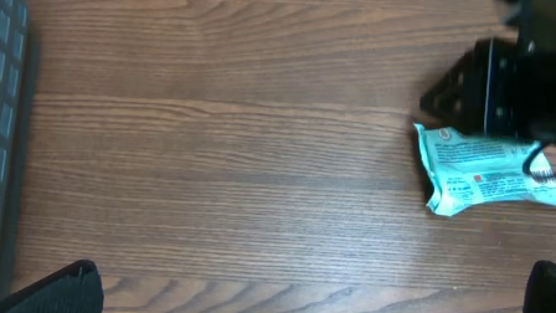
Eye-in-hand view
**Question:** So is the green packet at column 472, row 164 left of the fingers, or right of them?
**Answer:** right

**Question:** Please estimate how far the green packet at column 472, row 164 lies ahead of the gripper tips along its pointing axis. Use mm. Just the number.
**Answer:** 237

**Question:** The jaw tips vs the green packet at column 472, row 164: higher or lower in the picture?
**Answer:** lower

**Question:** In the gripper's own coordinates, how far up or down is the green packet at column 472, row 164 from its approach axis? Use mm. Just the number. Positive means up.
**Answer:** -101

